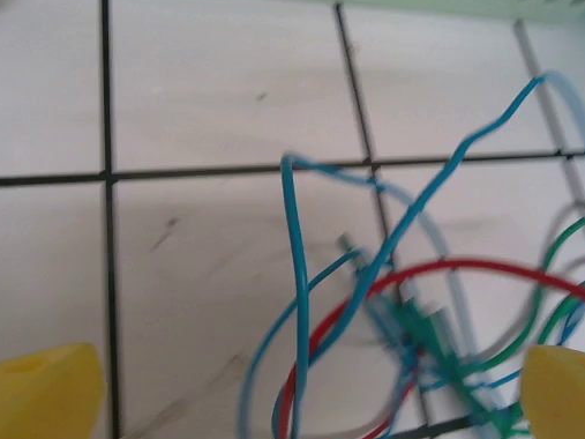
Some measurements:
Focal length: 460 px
**Question:** Does the point at 104,116 or the point at 557,103 sit farther from the camera?
**Answer:** The more distant is the point at 557,103.

**Question:** which is deeper the point at 505,309 or the point at 98,274
**Answer:** That's the point at 505,309.

**Question:** How much farther off is the counter @ 204,94 than the point at 109,367? Give it in meters.
**Answer:** It's 0.035 m deeper.

**Question:** So how far away from us is the point at 527,411 in this picture? Give it in meters.
**Answer:** Roughly 0.093 m from the viewpoint.

**Question:** What is the true 3D distance from the counter @ 204,94 to the point at 109,367? Give it in meters.
**Answer:** Estimated: 0.102 m.

